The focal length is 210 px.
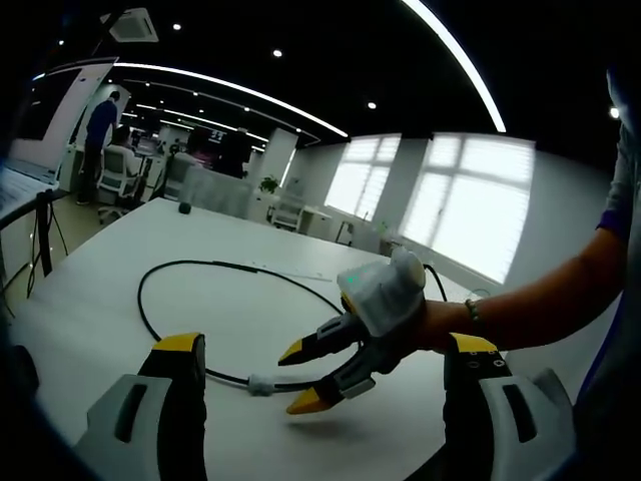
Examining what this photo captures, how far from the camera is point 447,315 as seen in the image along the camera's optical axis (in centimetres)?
18.2

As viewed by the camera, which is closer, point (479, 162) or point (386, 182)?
point (479, 162)

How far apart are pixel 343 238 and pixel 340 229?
16.2 cm

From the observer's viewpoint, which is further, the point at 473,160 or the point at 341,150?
the point at 341,150

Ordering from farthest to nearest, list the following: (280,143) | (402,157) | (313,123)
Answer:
(280,143) > (313,123) > (402,157)

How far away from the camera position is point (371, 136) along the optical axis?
412.3 centimetres

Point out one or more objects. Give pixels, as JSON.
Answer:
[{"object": "small white cable gland", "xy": [261, 384]}, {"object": "black cable", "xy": [139, 299]}, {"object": "white table", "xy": [90, 331]}]

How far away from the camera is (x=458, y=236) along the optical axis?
2.243m

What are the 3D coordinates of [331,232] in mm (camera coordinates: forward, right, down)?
(3840, 137, -169)

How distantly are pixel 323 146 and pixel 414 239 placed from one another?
416.5cm

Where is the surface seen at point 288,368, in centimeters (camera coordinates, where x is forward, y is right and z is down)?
(26.9, -5.0, 18.4)

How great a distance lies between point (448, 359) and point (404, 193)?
3.323m

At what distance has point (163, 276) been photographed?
33.7 cm

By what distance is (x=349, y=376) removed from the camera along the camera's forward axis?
0.178 metres

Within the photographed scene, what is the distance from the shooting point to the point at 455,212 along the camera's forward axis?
2.327 meters

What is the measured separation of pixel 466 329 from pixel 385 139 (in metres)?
4.298

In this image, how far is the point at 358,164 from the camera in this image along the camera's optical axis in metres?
4.303

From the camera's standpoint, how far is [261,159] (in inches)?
213.09
